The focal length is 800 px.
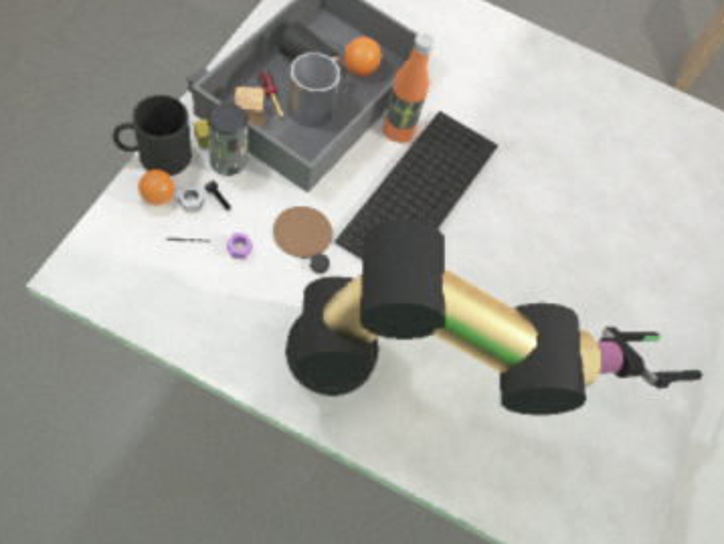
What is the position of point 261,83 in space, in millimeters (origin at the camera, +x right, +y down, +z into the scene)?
(-185, -347, 1472)

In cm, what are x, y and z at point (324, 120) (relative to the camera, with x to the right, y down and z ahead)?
(-6.8, -27.7, 145.7)

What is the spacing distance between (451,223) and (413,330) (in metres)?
0.424

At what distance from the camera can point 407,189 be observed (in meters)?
1.414

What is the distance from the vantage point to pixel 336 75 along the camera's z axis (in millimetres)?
1419

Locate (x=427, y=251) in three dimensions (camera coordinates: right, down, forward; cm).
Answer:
(8.3, -2.6, 100.4)

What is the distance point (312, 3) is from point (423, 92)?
364 millimetres

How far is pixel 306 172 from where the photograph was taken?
53.17 inches

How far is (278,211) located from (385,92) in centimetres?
29.3

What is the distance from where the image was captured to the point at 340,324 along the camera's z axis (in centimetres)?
109.6

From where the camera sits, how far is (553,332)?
1037 millimetres

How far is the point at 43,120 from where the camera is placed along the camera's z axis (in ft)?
7.368

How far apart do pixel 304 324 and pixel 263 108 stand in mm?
502

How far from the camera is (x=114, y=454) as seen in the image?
6.030ft

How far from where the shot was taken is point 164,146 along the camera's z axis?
1.298m

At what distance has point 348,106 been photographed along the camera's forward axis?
1498mm

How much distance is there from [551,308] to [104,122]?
1.638 meters

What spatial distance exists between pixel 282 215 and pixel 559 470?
611 mm
